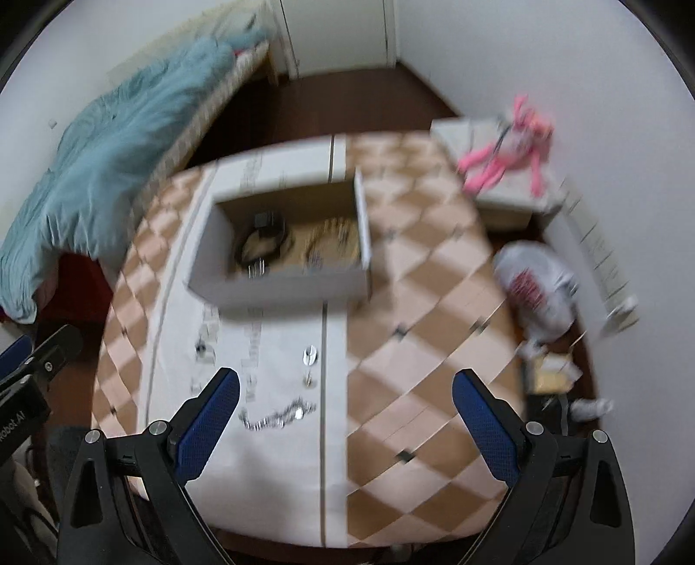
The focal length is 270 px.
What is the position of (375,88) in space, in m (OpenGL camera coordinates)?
(0.211, 1.457, -1.457)

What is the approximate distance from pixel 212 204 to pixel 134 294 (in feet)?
0.68

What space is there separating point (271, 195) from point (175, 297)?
0.19m

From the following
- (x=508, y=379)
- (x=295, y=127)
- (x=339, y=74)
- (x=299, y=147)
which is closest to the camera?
(x=508, y=379)

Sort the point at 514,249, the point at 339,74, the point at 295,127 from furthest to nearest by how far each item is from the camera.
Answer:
the point at 339,74 > the point at 295,127 > the point at 514,249

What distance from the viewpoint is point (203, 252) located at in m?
0.26

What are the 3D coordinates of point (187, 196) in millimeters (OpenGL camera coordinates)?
(-289, 183, -407)

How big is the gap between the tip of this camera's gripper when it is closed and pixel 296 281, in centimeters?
12.5

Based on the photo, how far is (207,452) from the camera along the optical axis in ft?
0.24

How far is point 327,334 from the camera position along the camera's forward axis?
0.881ft

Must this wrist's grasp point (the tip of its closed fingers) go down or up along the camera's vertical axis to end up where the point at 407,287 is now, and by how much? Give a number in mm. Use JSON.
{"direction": "up", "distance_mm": 45}

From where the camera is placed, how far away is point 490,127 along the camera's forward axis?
2.424 ft

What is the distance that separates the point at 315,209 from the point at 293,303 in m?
0.12

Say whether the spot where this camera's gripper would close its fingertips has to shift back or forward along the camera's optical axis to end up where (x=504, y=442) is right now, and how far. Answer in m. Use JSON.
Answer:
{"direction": "back", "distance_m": 0.066}

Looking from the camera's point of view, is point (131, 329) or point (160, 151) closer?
point (131, 329)

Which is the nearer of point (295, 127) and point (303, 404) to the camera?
point (303, 404)

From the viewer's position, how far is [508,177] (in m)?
0.68

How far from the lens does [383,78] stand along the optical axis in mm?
1553

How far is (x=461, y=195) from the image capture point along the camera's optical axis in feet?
1.09

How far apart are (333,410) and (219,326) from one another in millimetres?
162

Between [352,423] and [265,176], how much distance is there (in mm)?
381

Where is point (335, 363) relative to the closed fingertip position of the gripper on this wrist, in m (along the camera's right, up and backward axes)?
(-0.011, -0.029, -0.126)

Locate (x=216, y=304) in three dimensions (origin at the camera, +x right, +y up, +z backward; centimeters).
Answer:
(-14.1, -0.9, -27.1)

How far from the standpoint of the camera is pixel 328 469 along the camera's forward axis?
0.21m

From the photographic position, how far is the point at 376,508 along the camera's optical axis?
0.617 ft

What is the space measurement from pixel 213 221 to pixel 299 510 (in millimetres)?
325
